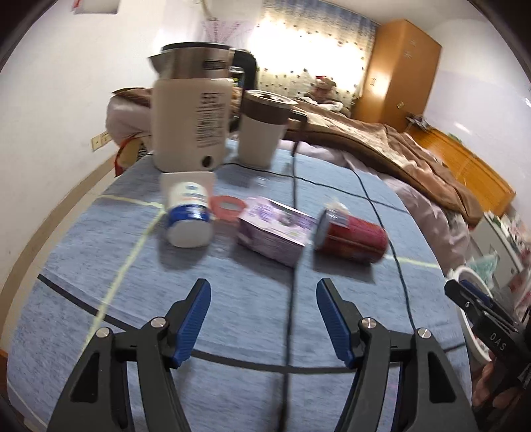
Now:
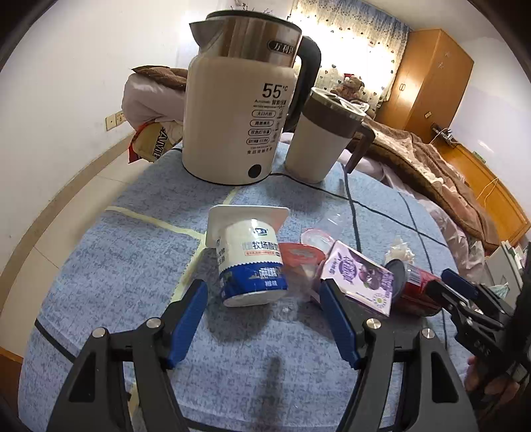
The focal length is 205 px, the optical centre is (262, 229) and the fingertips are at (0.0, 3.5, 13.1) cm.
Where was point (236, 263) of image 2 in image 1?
[173, 208]
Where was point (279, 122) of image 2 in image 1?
[222, 121]
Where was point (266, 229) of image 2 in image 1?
[196, 186]
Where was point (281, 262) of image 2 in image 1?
[206, 206]
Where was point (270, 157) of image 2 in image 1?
[220, 150]
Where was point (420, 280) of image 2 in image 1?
[347, 223]
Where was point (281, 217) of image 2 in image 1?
[209, 180]
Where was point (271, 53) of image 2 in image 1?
[206, 70]
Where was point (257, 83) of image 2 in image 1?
[196, 94]
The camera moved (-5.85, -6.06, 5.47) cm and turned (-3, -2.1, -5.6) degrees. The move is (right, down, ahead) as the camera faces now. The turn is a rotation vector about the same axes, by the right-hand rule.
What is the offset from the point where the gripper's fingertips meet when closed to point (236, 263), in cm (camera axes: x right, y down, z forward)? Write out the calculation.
Match in image 1: (173, 208)
Lens distortion: small
Without the rotation = (173, 208) rotated by (3, 2.1, 5.6) degrees = (184, 189)
Parallax in y = 189 - 263 = -74 px
Pixels from centre = 189 - 229 = -40 px
Depth = (focal length * move down - pixels from centre * move ahead) / parallax = (205 * (-6.06) - (-40) * 5.47) / (-74) = (-1242.3 - (-218.8)) / (-74) = -1023.5 / (-74) = 13.8 cm
Right of the camera = (x - centre x) * depth / focal length = (236 - 262) * 13.8 / 205 = -1.8 cm
Down from the camera = (y - centre y) * depth / focal length = (263 - 229) * 13.8 / 205 = 2.3 cm
From the fingertips = (right, down, depth) - fingertips = (-1.8, 2.3, 13.8) - (0.0, 3.5, 13.1) = (-1.8, -1.2, 0.7) cm
Would closing now pinch that exact spot? maybe
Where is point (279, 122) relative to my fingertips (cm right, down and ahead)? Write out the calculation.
Match in image 1: (222, 121)
Lens distortion: too large to triangulate
Depth ≈ 22.9 cm
Right of the camera ≈ 2.2 cm
Down from the camera ≈ -13.1 cm
From the fingertips = (right, down, depth) - fingertips = (2.2, -13.1, 22.9) - (0.0, 3.5, 13.1) = (2.2, -16.6, 9.8) cm
Would closing now pinch that exact spot? no
